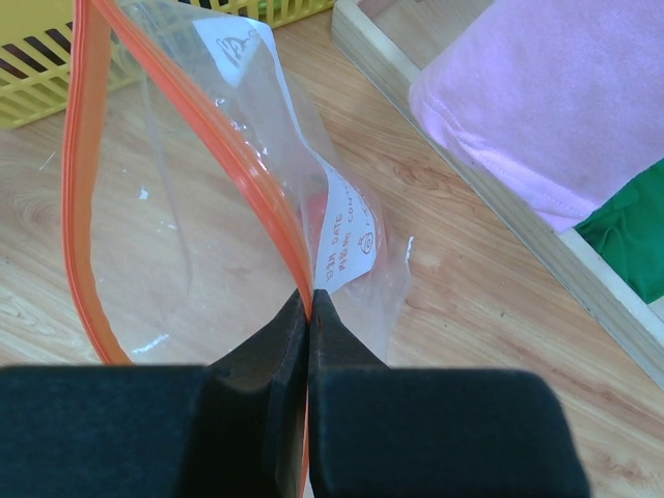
Q: From where this photo was taken, how far away is the bag at (211, 202)? (in millimetres) Format: JSON
A: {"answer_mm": 377}
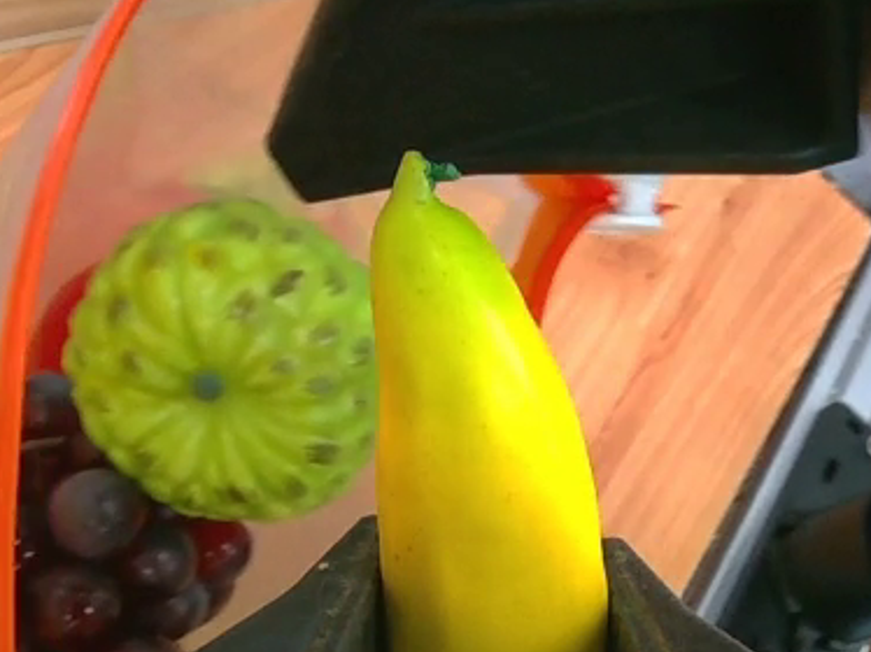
Q: From where this photo was taken, how far away is the bumpy green fruit? (in millimetres) Format: JSON
A: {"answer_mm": 193}
